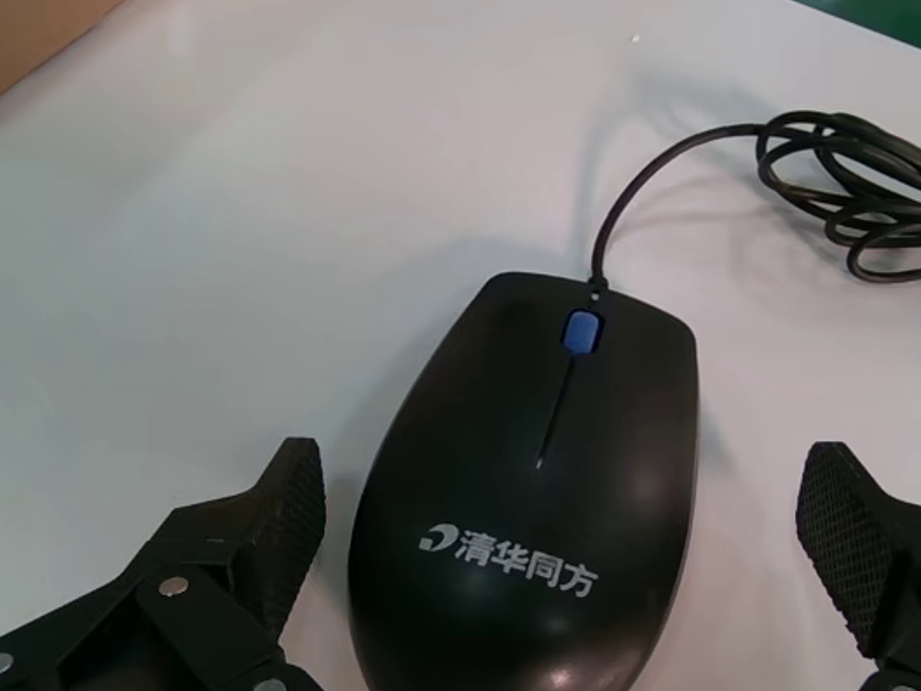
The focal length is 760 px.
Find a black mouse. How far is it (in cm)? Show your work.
Position in the image: (524, 510)
Endpoints: (371, 474), (678, 577)
Apparent span = sqrt((678 - 371)^2 + (577 - 474)^2) = 324 px
Actual span ≈ 6.2 cm
Distance = focal length * actual span / apparent span = 760 * 6.2 / 324 = 14.5 cm
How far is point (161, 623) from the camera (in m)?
0.091
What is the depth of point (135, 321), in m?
0.194
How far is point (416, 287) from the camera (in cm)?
20.8
